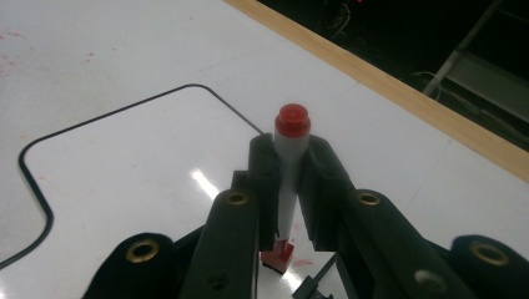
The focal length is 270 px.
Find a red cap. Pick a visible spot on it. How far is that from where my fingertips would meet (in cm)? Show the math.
Where the fingertips would meet: pixel (285, 165), depth: about 11.2 cm
Red cap: pixel (292, 121), depth: about 8.5 cm
Forward = object depth - fingertip depth = 8.5 - 11.2 = -2.7 cm
Right of the fingertips: about 0.0 cm
Down from the fingertips: about -1.5 cm
Total distance = sqrt(forward^2 + right^2 + down^2) = sqrt((-2.7)^2 + 0.0^2 + (-1.5)^2) = 3.1 cm
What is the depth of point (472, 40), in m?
1.260
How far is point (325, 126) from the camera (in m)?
0.270
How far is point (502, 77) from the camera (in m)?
1.247
